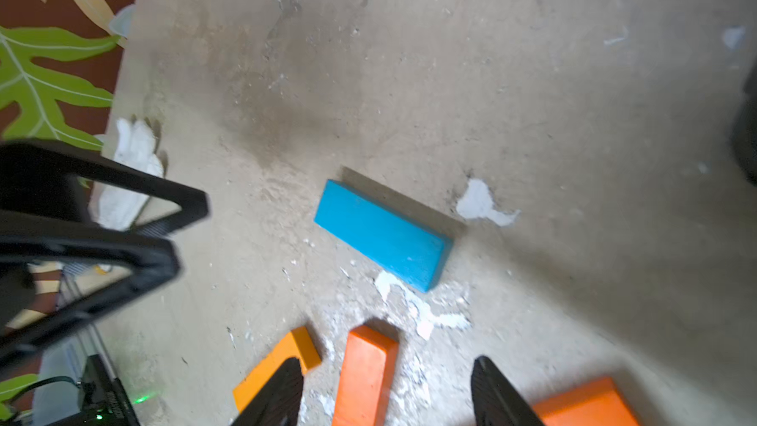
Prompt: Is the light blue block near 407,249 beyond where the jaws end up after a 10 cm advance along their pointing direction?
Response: no

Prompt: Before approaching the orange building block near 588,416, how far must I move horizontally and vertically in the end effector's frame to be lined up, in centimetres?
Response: Move 8.1 cm right and 3.2 cm down.

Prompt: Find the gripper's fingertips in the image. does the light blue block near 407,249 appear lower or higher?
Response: In the image, the light blue block near 407,249 appears higher than the gripper's fingertips.

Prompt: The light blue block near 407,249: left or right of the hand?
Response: For the light blue block near 407,249, it's right.

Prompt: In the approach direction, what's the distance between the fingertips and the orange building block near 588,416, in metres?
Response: That'd be 0.006 m.

